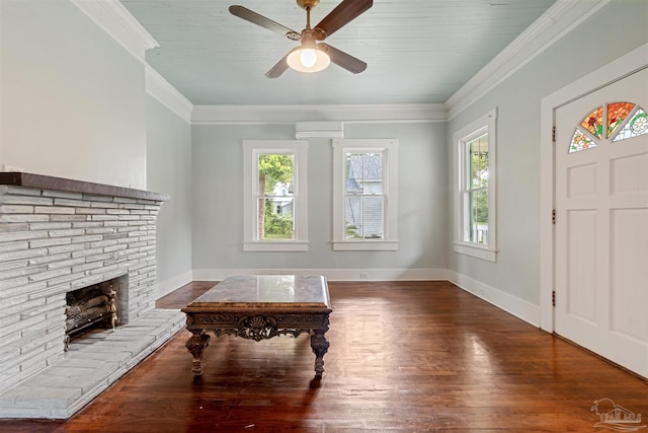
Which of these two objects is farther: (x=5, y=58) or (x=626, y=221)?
(x=626, y=221)

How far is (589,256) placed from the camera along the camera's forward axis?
2438mm

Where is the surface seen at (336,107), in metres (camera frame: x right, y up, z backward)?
(0.20, 1.67, -4.93)

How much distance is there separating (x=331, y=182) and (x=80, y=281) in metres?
3.48

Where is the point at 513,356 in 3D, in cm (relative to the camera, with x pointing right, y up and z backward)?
(141, -103, -237)

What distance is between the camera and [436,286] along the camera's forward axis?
4.65m

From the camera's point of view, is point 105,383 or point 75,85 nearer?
point 105,383

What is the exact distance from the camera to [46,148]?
2033 millimetres

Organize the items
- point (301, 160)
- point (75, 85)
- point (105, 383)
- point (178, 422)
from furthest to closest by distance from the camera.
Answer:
point (301, 160)
point (75, 85)
point (105, 383)
point (178, 422)

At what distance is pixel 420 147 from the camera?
505cm

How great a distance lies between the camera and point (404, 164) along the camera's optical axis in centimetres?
504

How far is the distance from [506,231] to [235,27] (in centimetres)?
339

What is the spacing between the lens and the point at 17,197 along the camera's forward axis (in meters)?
1.74

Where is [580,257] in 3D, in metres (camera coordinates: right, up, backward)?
(2.02, -0.32, -2.52)

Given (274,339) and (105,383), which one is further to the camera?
(274,339)

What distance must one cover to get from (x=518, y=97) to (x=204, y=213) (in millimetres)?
4426

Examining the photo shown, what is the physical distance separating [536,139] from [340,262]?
3042 millimetres

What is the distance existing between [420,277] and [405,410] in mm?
3488

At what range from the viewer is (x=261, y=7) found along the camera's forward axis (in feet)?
8.36

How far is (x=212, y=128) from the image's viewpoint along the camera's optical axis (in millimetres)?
5020

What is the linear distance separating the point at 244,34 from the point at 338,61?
3.44ft

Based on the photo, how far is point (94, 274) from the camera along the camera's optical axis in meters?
2.34

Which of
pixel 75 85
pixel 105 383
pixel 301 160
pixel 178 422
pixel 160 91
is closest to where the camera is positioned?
pixel 178 422
